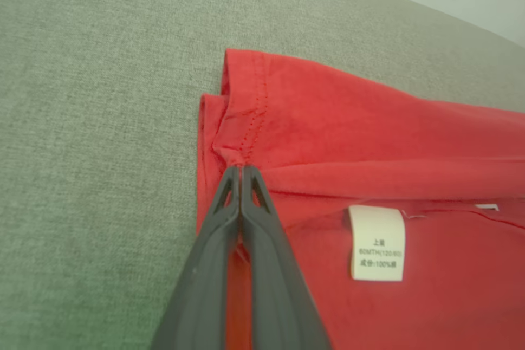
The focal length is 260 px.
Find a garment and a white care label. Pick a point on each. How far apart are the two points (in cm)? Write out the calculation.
Garment: at (351, 143), depth: about 13.9 cm
White care label: at (377, 221), depth: about 12.2 cm
Gap in the image plane: about 3.9 cm
Depth gap = 13.9 - 12.2 = 1.7 cm
Total distance = sqrt(gap in the image plane^2 + depth gap^2) = sqrt(3.9^2 + 1.7^2) = 4.3 cm
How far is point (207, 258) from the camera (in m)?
0.067
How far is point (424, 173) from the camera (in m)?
0.134
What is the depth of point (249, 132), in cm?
12.2
